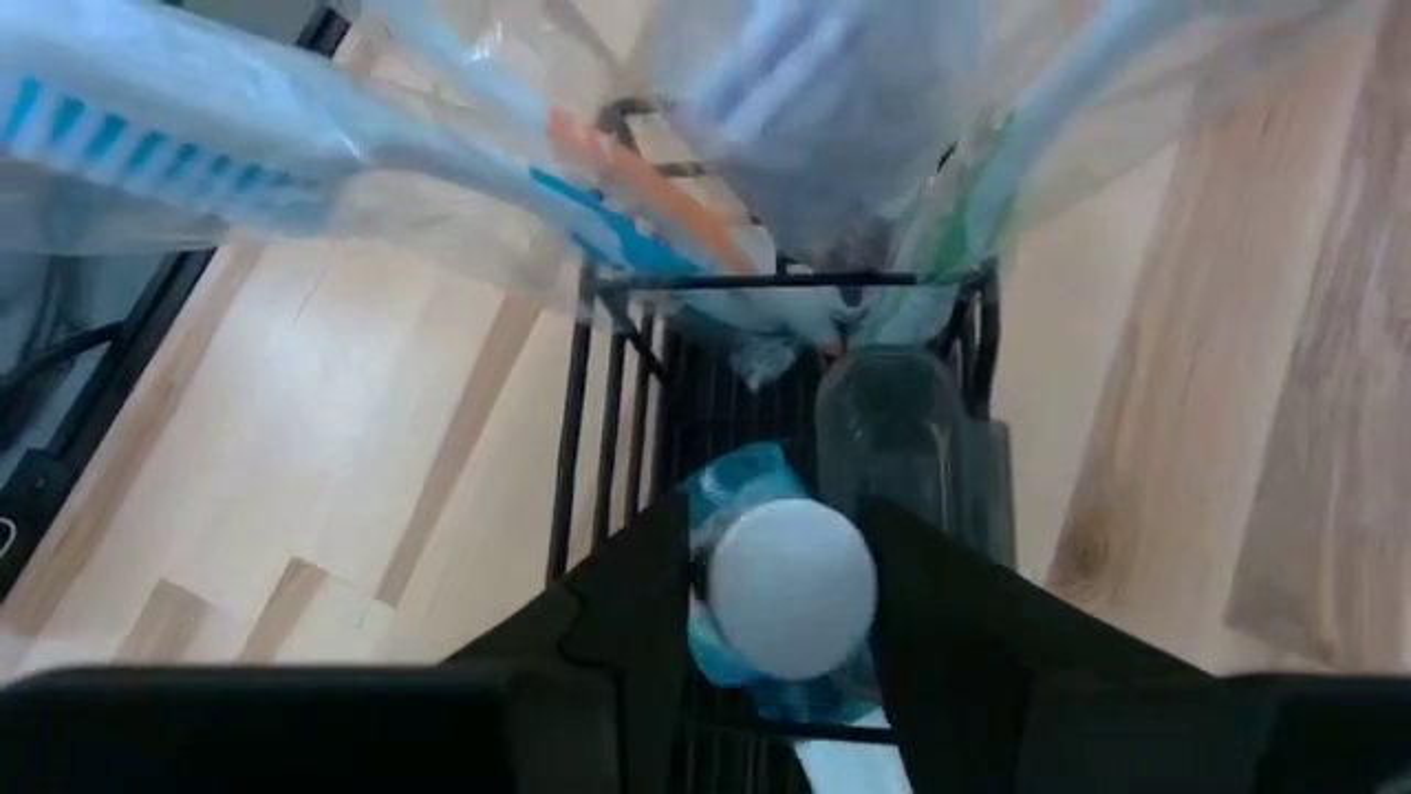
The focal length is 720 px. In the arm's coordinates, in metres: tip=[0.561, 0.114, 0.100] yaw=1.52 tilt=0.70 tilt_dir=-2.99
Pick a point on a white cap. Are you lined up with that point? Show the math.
White cap: at (790, 581)
Where the gripper would land if it went straight down: (775, 520)
Error right in the image ≈ 0.003 m
Error up in the image ≈ -0.010 m
Image right, in the arm's axes = (cos(yaw), sin(yaw)) = (cos(1.52), sin(1.52)) = (0.051, 0.999)
Image up, in the arm's axes = (-sin(yaw), cos(yaw)) = (-0.999, 0.051)
Move = error right * image right + error up * image up = 0.003 * (0.051, 0.999) + (-0.010) * (-0.999, 0.051) = (0.010, 0.002) m
Target = tip + move = (0.561, 0.114) + (0.010, 0.002) = (0.571, 0.116) m
Length of the move = sqrt(0.010^2 + 0.002^2) = 0.010 m
Lined up (within 0.02 m)? 0.010 < 0.02, so yes
